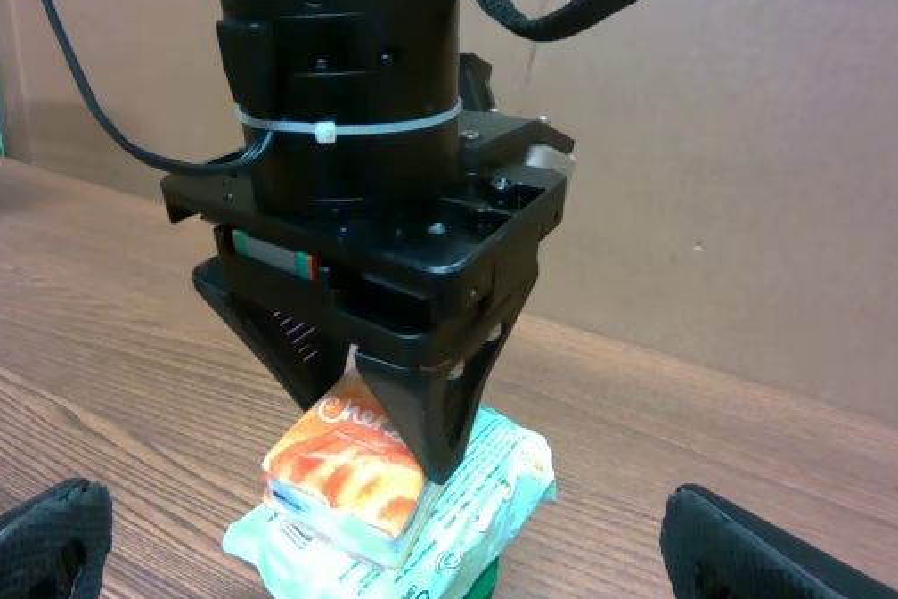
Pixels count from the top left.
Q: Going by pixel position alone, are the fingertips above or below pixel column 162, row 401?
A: below
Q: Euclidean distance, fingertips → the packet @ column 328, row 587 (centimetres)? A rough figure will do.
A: 11
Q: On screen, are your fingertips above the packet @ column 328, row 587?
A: yes
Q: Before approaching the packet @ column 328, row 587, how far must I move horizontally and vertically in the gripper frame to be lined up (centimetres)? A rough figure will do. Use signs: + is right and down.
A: (-2, 9)
